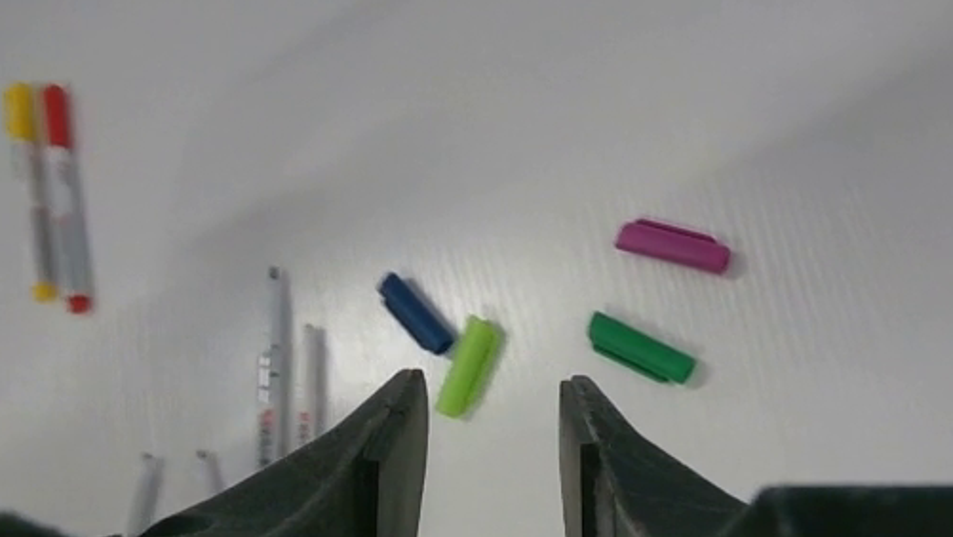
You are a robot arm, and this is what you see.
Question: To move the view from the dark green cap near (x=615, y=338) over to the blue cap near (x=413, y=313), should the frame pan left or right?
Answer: left

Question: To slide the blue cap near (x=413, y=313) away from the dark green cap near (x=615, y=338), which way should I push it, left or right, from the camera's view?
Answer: left

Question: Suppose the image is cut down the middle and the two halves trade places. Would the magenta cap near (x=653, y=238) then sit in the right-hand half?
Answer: no

